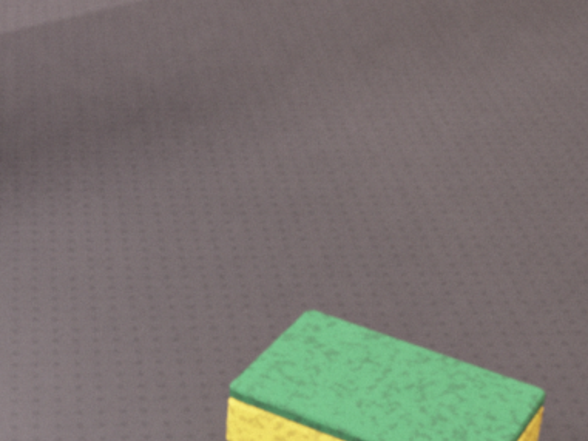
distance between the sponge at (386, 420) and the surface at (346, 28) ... 47.6cm
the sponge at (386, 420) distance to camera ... 61.6cm
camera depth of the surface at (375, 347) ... 66.0cm
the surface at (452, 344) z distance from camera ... 71.9cm
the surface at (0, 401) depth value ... 65.4cm
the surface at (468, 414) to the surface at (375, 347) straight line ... 5.5cm
